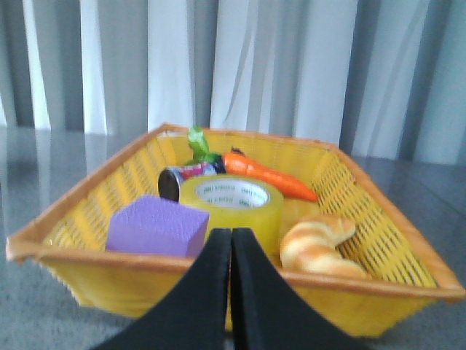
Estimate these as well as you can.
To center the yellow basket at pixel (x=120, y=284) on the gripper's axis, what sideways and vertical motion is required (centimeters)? 7.9 centimeters left, 9.2 centimeters down
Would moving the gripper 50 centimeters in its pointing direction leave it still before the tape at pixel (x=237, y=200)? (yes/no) no
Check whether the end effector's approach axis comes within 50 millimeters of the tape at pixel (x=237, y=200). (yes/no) no
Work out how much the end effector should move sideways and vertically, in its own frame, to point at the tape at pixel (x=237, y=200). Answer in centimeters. 0.2 centimeters right, 11.1 centimeters down
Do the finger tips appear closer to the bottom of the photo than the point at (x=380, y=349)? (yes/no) no
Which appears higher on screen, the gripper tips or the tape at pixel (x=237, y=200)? the tape at pixel (x=237, y=200)
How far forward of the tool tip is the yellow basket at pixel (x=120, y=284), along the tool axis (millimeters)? 106 millimeters
